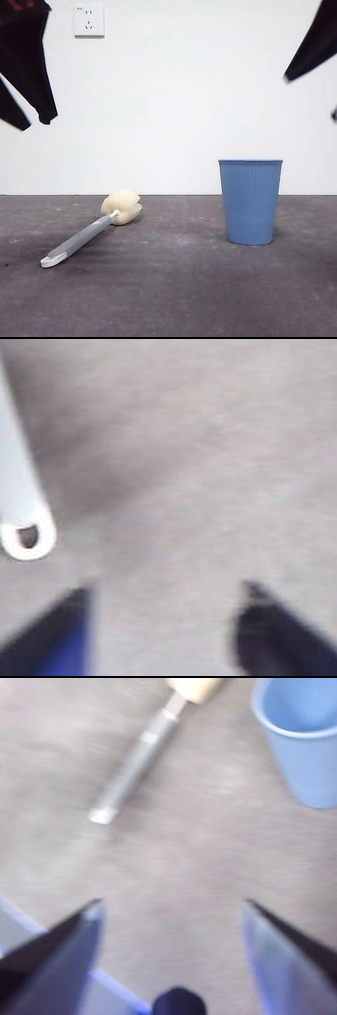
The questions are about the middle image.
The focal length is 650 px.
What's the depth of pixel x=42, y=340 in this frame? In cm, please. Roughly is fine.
Maybe 29 centimetres.
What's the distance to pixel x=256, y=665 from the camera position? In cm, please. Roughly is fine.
The depth is 12 centimetres.
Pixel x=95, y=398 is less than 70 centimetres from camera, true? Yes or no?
yes
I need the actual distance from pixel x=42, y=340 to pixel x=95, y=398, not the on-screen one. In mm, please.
It comes to 35 millimetres.
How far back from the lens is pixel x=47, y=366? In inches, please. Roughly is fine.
Somewhere near 11 inches.
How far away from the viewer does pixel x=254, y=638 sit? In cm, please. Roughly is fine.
Depth: 12 centimetres.
